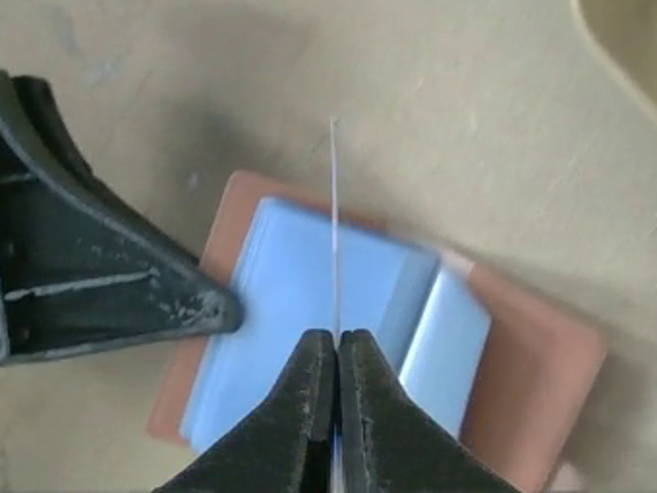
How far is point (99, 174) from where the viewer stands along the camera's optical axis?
0.414 metres

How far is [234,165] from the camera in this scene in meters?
0.364

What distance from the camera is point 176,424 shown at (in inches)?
14.81

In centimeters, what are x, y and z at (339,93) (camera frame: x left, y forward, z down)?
(-0.4, 33.5, -6.0)

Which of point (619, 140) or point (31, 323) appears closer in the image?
point (619, 140)

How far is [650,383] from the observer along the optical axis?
0.261m

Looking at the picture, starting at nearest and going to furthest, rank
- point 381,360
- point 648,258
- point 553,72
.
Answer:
point 381,360, point 648,258, point 553,72

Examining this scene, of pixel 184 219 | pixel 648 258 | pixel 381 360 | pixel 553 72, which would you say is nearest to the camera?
pixel 381 360

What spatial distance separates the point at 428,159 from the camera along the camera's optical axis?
0.311 metres

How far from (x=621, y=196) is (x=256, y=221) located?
0.436 ft

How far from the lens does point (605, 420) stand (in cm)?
26.9

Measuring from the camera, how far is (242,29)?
0.365 m

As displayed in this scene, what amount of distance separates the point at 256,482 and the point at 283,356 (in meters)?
0.220

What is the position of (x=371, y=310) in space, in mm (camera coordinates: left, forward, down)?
(-15, 283, 22)

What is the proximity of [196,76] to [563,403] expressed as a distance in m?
0.214

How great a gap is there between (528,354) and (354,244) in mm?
71

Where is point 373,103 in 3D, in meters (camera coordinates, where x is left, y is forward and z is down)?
(-0.018, 0.325, -0.055)

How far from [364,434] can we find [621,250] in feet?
0.646

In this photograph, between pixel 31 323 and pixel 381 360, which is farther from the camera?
pixel 31 323

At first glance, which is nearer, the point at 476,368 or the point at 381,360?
the point at 381,360

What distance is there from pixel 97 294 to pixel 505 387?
14.4 centimetres

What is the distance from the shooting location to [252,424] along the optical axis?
98 mm

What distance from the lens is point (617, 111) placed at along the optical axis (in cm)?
27.1
